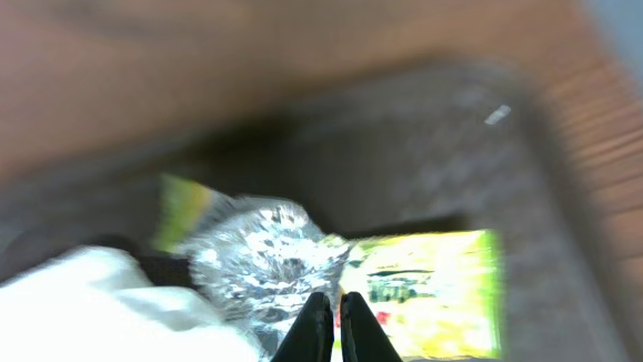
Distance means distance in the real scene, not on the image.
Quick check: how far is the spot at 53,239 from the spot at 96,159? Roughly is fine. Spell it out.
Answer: Four centimetres
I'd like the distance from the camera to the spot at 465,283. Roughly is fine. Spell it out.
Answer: Seventeen centimetres
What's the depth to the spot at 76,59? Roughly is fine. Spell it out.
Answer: Nineteen centimetres
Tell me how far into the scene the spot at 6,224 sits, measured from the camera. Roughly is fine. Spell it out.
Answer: Seventeen centimetres
